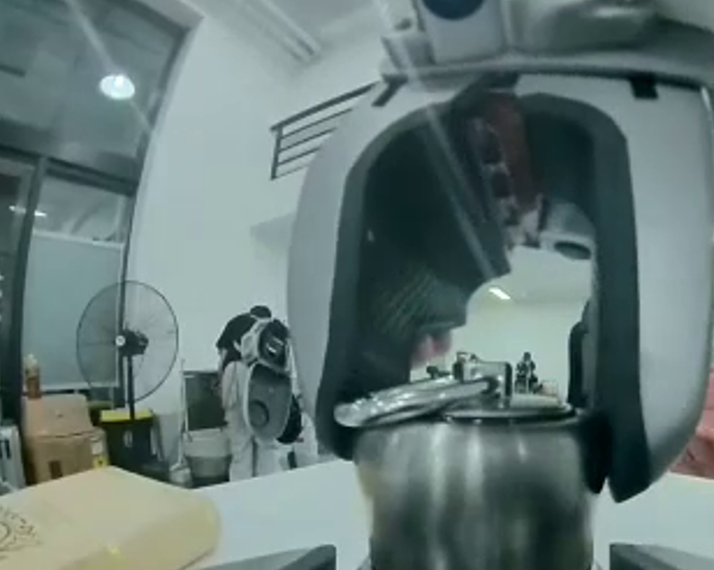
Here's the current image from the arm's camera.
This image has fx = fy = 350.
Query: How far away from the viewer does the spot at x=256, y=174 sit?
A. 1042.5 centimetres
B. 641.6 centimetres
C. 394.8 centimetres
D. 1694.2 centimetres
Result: C.
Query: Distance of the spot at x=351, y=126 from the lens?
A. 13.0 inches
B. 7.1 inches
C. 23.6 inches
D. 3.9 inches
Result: D.
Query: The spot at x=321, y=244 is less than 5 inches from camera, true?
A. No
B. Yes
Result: B.
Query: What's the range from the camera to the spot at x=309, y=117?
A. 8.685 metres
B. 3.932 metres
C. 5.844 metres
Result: B.
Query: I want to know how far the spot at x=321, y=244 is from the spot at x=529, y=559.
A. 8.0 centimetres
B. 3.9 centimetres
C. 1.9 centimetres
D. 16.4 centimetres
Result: A.
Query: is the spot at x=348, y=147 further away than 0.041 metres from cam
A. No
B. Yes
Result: B.
